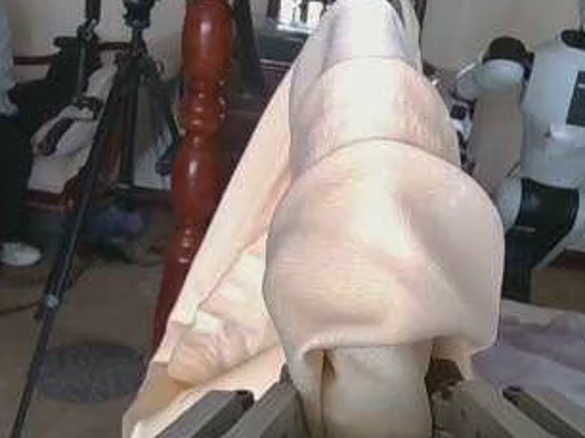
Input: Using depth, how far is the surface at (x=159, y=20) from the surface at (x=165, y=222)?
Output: Approx. 0.93 metres
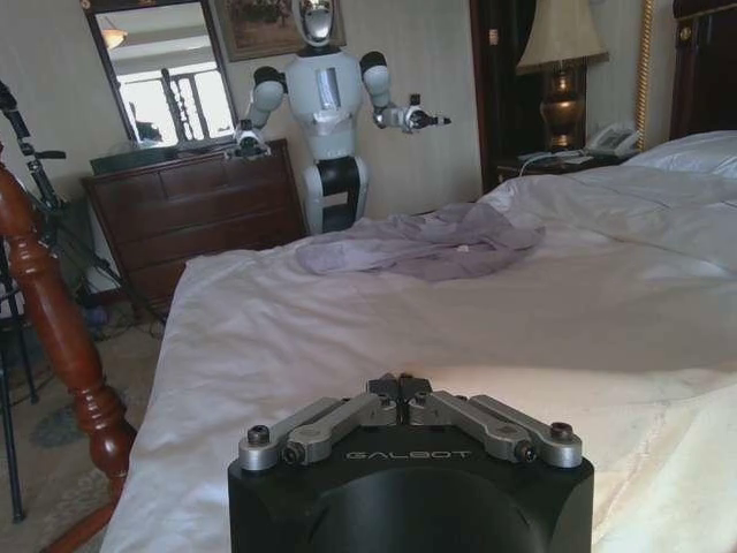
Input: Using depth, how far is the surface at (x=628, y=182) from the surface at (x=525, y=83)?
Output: Approx. 2.30 metres
